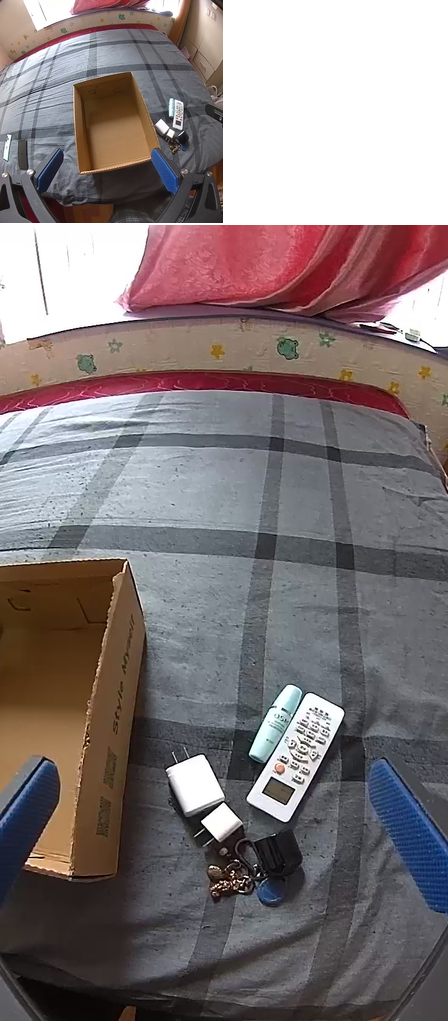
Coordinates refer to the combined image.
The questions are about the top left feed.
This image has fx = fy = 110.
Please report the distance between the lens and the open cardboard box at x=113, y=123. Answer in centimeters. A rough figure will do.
About 40 cm
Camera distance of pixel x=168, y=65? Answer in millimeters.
About 526 mm
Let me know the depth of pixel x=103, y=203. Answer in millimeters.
About 263 mm
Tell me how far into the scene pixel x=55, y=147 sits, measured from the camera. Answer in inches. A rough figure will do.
About 15 in
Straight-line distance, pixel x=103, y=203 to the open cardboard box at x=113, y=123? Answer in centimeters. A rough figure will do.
About 30 cm
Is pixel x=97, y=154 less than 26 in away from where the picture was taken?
Yes
